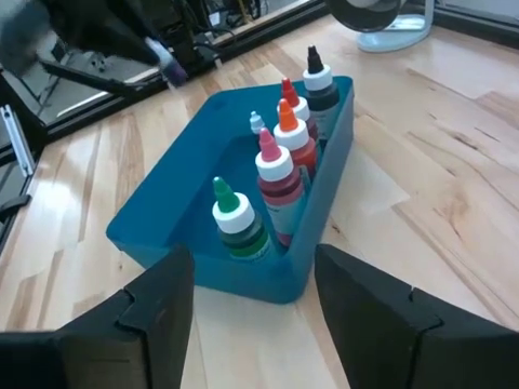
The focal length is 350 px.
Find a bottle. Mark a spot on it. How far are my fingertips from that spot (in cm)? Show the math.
Where the fingertips would meet: at (256, 256), depth ≈ 10.9 cm
Bottle: at (281, 188), depth ≈ 27.4 cm
Forward = object depth - fingertip depth = 27.4 - 10.9 = 16.5 cm
Right of the fingertips ≈ 3.6 cm
Down from the fingertips ≈ -2.5 cm
Straight-line distance = √(forward² + right² + down²) = √(16.5² + 3.6² + (-2.5)²) = 17.1 cm
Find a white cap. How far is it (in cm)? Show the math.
Position in the image: (234, 222)
Edges: (216, 222), (250, 206)
Size in the image = √((250 - 216)² + (222 - 206)²) = 38 px
Physical size ≈ 2.6 cm
Depth = focal length · physical size / size in the image = 350 · 2.6 / 38 = 23.9 cm
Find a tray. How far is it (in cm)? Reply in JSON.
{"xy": [163, 217], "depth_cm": 39.6}
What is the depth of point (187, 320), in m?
0.092
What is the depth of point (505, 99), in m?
0.364
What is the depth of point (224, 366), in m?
0.269
